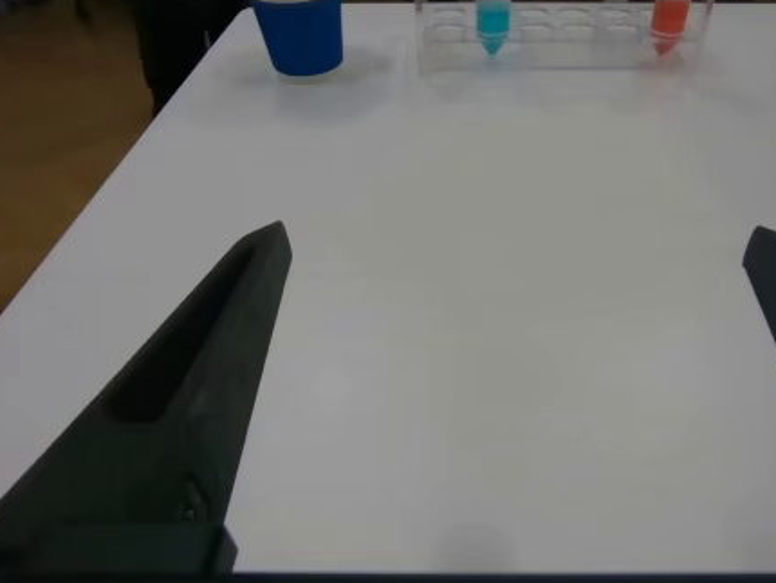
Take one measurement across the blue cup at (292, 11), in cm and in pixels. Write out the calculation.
Actual span ≈ 6.4 cm
Endpoints: (254, 12), (339, 10)
Span in the image = √((339 − 254)² + (12 − 10)²) = 85 px
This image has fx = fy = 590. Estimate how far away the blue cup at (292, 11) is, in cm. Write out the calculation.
Distance = focal length × actual span ÷ span in the image = 590 × 6.4 ÷ 85 = 44.4 cm
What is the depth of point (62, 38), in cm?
232.0
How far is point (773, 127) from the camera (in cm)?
43.7
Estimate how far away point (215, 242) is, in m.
0.342
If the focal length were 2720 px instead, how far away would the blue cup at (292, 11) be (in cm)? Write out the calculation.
Distance = focal length × actual span ÷ span in the image = 2720 × 6.4 ÷ 85 = 204.8 cm
